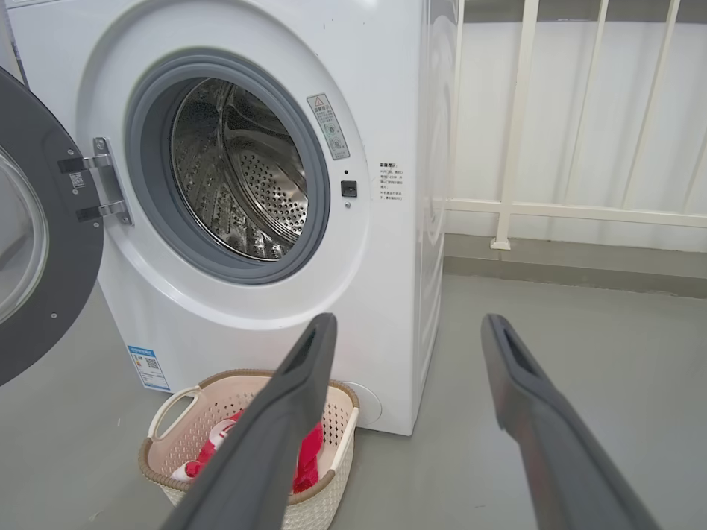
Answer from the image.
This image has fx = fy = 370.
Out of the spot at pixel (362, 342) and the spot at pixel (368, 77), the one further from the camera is the spot at pixel (362, 342).
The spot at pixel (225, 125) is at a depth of 0.965 meters.
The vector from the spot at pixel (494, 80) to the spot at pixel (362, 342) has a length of 1.149 meters.
